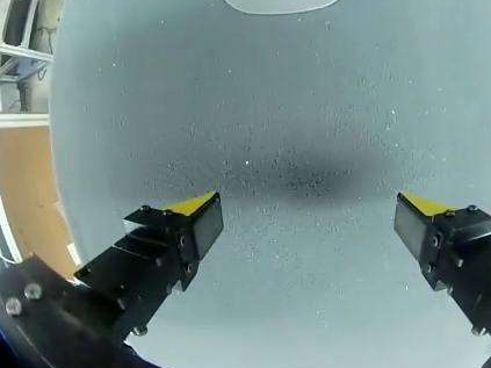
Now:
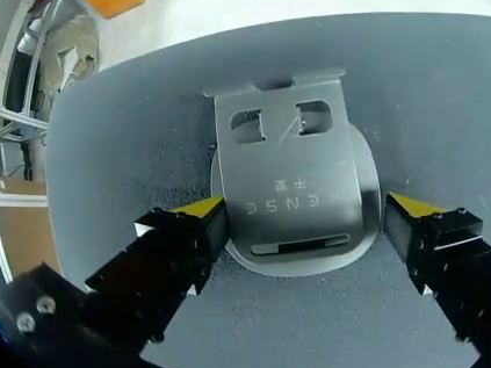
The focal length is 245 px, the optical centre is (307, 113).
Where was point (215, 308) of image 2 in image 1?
[194, 65]
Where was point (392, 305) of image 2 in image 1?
[368, 70]
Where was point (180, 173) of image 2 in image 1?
out of view
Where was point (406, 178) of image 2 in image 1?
out of view
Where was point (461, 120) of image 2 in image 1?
out of view
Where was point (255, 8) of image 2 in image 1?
out of view
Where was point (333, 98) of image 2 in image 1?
out of view
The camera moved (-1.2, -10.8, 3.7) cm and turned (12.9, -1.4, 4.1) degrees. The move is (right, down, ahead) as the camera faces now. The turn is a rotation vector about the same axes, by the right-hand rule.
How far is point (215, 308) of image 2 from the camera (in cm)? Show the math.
In image 1: (194, 65)
Lens distortion: too large to triangulate
Estimated depth ≈ 10.2 cm
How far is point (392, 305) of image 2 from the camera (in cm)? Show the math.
In image 1: (368, 70)
Lens distortion: too large to triangulate
Estimated depth ≈ 10.3 cm
